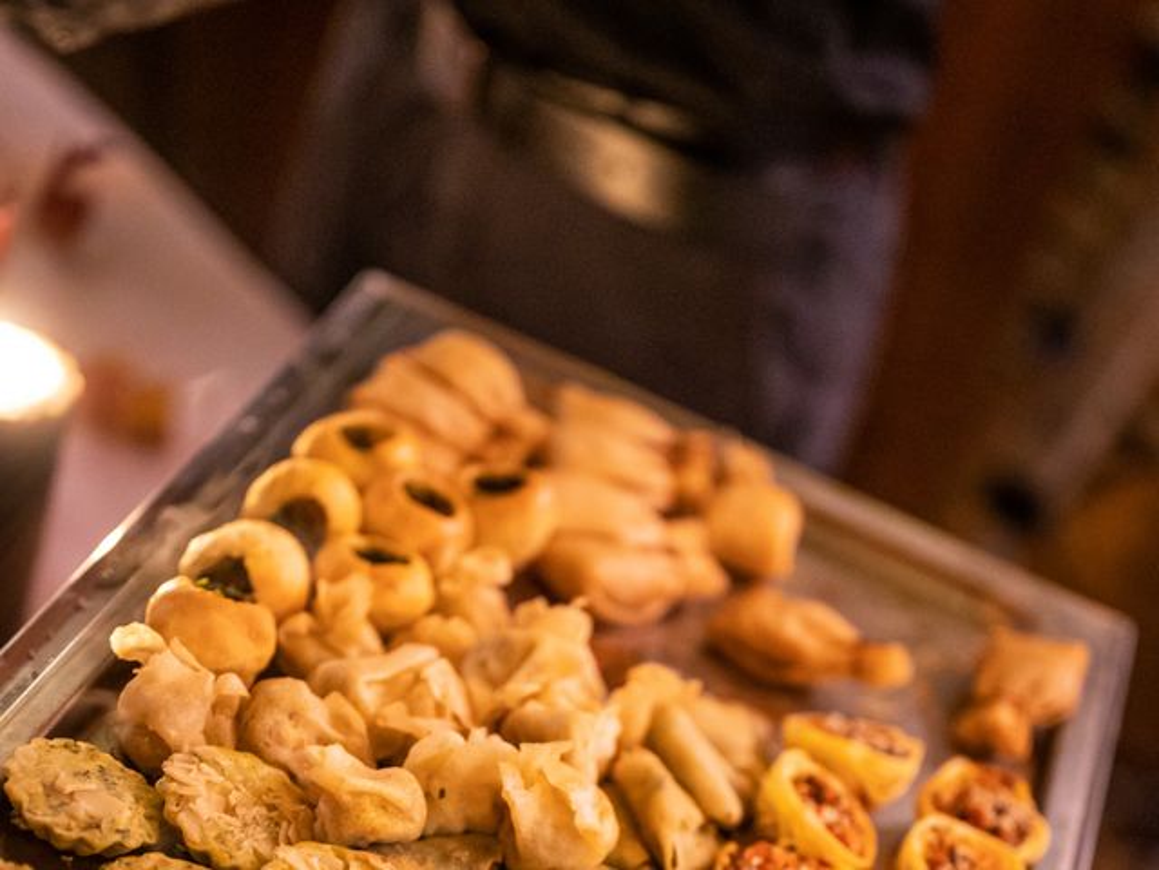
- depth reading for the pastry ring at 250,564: 64 cm
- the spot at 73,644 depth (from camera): 61 cm
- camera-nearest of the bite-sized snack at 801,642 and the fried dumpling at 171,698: The fried dumpling
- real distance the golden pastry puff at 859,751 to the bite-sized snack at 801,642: 6 cm
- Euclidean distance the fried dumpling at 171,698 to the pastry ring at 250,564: 6 cm
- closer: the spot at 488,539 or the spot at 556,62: The spot at 488,539
